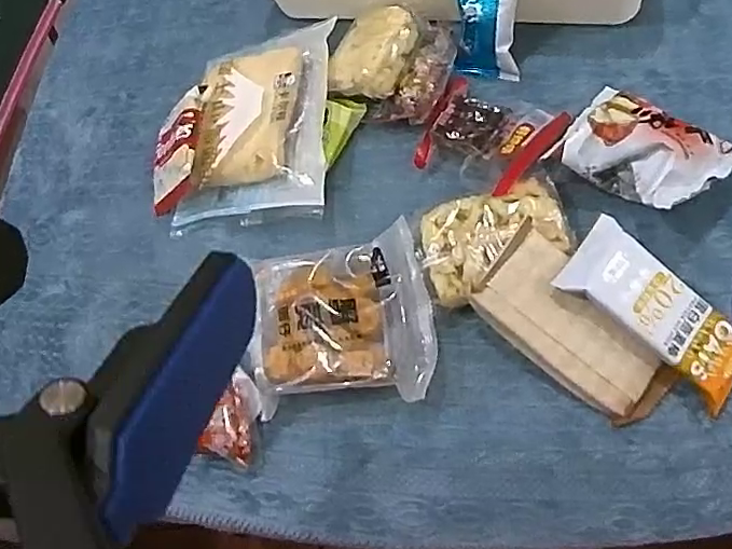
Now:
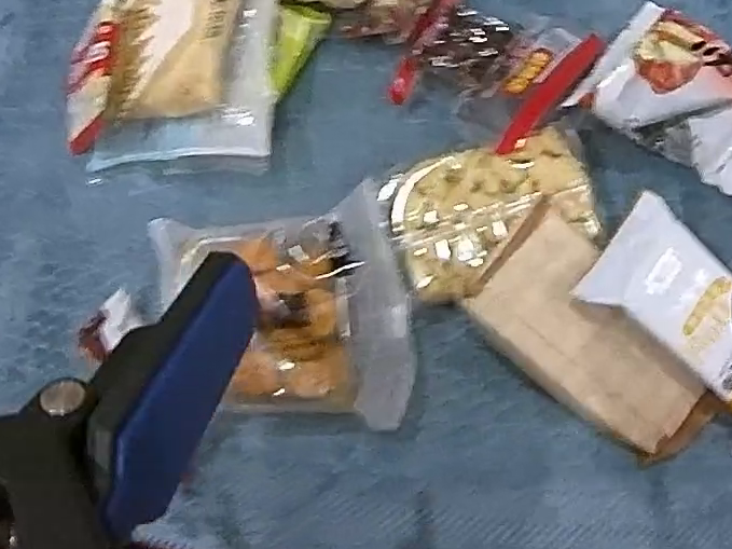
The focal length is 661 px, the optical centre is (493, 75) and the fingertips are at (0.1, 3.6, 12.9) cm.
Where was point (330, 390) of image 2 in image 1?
[372, 372]
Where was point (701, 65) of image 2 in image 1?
[638, 122]
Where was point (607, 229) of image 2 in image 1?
[576, 243]
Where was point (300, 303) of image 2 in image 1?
[349, 307]
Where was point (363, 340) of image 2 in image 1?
[397, 334]
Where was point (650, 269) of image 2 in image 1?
[605, 266]
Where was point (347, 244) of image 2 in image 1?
[385, 263]
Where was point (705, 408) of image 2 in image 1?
[663, 379]
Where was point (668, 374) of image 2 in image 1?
[630, 351]
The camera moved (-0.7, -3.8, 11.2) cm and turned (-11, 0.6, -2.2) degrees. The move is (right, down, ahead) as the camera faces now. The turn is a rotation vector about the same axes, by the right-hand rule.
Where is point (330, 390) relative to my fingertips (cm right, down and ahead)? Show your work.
In image 1: (372, 372)
Lens distortion: large, but it mostly cancels out here
Without the rotation = (372, 372) rotated by (11, -0.6, 2.2) degrees = (364, 226)
Disparity in y = 226 - 390 = -164 px
Pixels from centre = 226 - 75 = 151 px
Depth = (focal length × move down - pixels from centre × move ahead) / disparity = (661 × (-3.8) - 151 × 11.2) / (-164) = (-2511.8 - 1691.2) / (-164) = -4203 / (-164) = 25.6 cm
Right of the camera ≈ -7.0 cm
Down from the camera ≈ 13.6 cm
Offset = (right, down, depth) - fingertips = (-7.0, 13.6, 25.6) - (0.1, 3.6, 12.9) = (-7.1, 10.0, 12.7) cm
Would the fingertips close on that exact spot? no
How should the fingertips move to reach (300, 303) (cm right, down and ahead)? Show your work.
In image 1: (349, 307)
Lens distortion: large, but it mostly cancels out here
Without the rotation = (349, 307) rotated by (11, -0.6, 2.2) degrees = (342, 167)
Disparity in y = 167 - 303 = -136 px
Pixels from centre = 167 - 75 = 92 px
Depth = (focal length × move down - pixels from centre × move ahead) / disparity = (661 × (-3.8) - 92 × 11.2) / (-136) = (-2511.8 - 1030.4) / (-136) = -3542.2 / (-136) = 26.0 cm
Right of the camera ≈ -8.2 cm
Down from the camera ≈ 9.6 cm
Offset = (right, down, depth) - fingertips = (-8.2, 9.6, 26.0) - (0.1, 3.6, 12.9) = (-8.3, 6.0, 13.1) cm
Would the fingertips close on that exact spot? no
